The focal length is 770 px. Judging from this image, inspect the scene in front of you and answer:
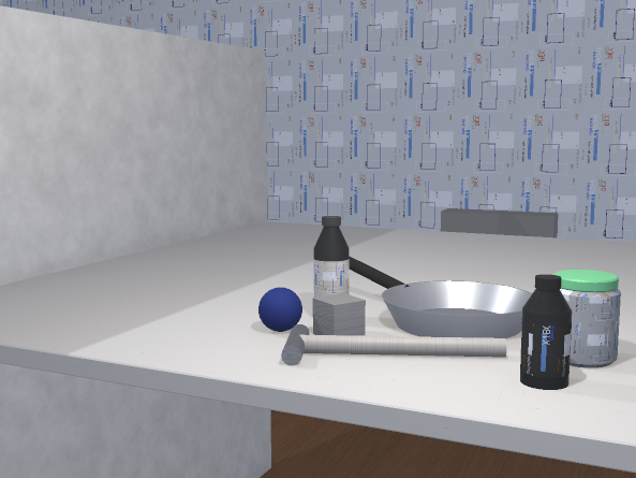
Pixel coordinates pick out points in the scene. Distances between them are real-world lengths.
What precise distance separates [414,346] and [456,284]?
304 millimetres

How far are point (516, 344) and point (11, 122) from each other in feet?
3.44

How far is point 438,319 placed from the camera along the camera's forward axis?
43.02 inches

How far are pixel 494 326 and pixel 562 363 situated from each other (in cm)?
19.4

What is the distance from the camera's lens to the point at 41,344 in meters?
1.10

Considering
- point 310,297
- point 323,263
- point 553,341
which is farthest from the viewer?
point 310,297

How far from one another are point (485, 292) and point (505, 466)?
152.7 cm

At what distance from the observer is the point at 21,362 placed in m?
1.09

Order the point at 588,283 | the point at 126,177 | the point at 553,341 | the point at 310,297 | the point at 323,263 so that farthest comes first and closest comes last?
the point at 126,177 > the point at 310,297 > the point at 323,263 > the point at 588,283 > the point at 553,341

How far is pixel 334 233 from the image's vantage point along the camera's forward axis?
47.39 inches

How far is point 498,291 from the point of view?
127.2cm

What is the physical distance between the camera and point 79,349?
1078 millimetres

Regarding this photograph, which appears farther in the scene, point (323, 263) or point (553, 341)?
point (323, 263)

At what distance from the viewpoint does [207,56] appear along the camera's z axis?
83.30 inches

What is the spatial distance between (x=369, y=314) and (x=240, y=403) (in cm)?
38.0

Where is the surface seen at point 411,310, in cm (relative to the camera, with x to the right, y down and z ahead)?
(13.5, 10.4, 111.2)

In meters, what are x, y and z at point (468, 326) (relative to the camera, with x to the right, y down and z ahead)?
(0.212, 0.123, 1.087)

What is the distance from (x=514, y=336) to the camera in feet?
3.71

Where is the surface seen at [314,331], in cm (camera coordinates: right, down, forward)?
(-0.5, 13.7, 114.6)

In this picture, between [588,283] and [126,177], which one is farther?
[126,177]

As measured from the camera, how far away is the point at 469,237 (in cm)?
210.2

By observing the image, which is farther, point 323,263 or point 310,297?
point 310,297

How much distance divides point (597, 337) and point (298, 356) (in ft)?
1.25
